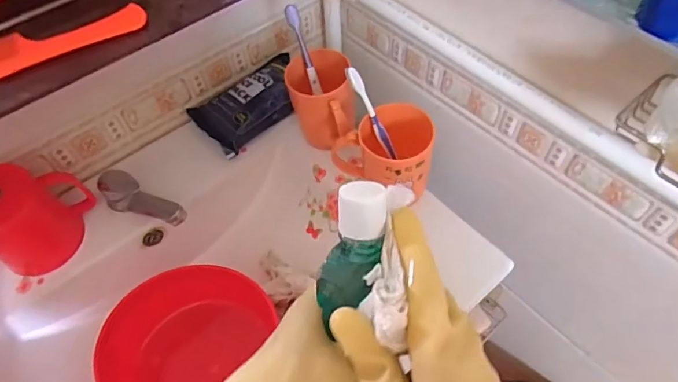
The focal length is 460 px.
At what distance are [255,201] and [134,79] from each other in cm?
23.1

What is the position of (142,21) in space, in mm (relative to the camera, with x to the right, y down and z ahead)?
(-197, -169, 464)

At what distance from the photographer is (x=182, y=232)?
63.5 cm

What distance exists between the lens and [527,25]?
1.629 feet

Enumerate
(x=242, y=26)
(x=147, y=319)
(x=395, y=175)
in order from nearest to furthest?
(x=395, y=175), (x=147, y=319), (x=242, y=26)

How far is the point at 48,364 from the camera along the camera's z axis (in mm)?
536

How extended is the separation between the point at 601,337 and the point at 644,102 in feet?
1.48

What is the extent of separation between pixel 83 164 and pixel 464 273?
20.26 inches

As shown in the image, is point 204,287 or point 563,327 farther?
point 563,327

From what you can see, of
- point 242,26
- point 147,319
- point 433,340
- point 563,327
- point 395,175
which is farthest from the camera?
point 563,327

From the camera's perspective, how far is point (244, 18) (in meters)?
0.65

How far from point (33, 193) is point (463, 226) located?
50.9cm

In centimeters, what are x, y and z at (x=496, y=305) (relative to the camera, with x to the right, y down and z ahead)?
(30.0, 21.9, 88.3)

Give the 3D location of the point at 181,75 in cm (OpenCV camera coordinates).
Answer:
(-21.6, -15.9, 63.9)

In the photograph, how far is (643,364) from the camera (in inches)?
26.41

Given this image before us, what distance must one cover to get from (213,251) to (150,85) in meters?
0.25

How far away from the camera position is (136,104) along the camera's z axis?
623 millimetres

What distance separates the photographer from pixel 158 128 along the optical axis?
670mm

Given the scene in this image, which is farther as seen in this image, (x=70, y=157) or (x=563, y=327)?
(x=563, y=327)

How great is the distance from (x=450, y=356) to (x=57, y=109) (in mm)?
528

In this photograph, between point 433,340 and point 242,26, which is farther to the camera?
point 242,26

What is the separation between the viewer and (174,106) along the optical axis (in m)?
0.66

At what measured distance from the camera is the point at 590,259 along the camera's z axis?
2.083 feet
